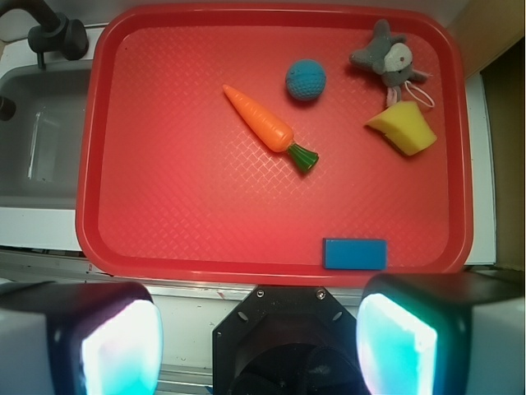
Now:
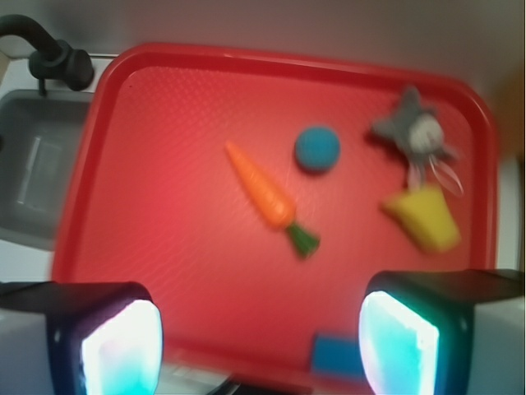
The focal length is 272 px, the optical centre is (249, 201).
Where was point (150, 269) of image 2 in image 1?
[169, 208]
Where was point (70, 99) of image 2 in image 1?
[68, 69]
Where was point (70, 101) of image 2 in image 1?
[69, 71]
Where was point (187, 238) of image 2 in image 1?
[199, 175]
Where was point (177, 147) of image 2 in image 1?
[178, 97]
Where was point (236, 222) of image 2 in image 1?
[241, 156]
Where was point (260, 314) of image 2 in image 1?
[274, 233]
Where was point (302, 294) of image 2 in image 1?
[308, 210]
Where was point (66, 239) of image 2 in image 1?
[87, 192]
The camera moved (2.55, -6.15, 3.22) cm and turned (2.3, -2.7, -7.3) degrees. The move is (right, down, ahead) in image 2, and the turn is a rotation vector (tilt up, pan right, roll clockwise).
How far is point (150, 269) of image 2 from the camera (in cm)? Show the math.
In image 1: (169, 208)
Lens distortion: small
With the camera's turn undone = (169, 208) rotated by (-2.3, 2.7, 7.3) degrees = (182, 209)
Parallax in y = 209 - 269 = -60 px
Pixels from centre = 209 - 201 = 8 px
Depth = (focal length · move down - pixels from centre · move ahead) / parallax = (272 · (-6.15) - 8 · 3.22) / (-60) = (-1672.8 - 25.76) / (-60) = -1698.56 / (-60) = 28.3 cm
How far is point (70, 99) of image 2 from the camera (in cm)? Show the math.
In image 1: (68, 69)
Lens distortion: too large to triangulate
Estimated depth ≈ 32.0 cm
